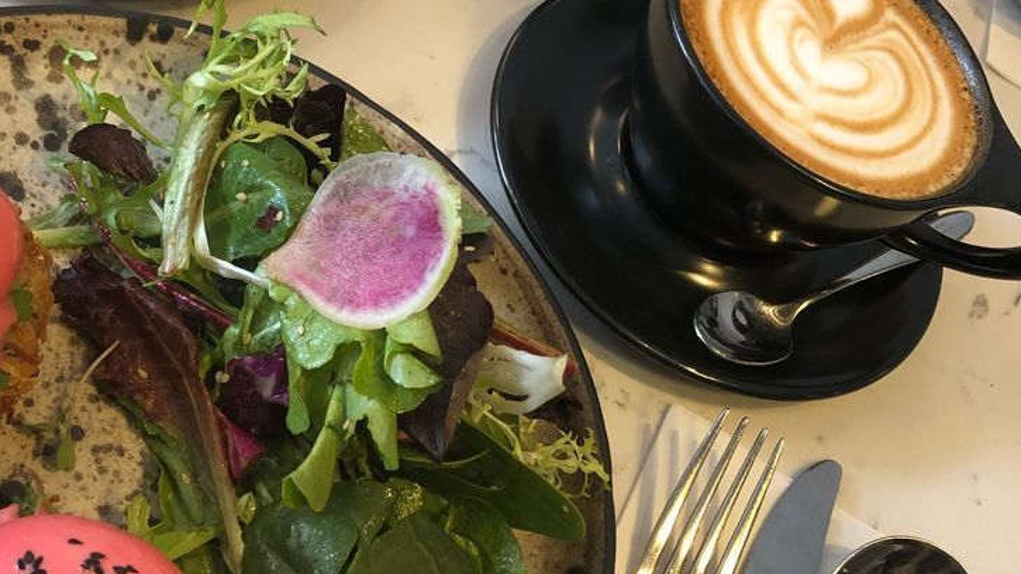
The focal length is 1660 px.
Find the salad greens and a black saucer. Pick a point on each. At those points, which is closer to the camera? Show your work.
Salad greens: at (316, 410), depth ≈ 41.9 cm
Black saucer: at (644, 248), depth ≈ 50.0 cm
Depths: 41.9 < 50.0
Closer: salad greens
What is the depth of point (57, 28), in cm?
46.7
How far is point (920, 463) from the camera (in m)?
0.507
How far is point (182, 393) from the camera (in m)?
0.430
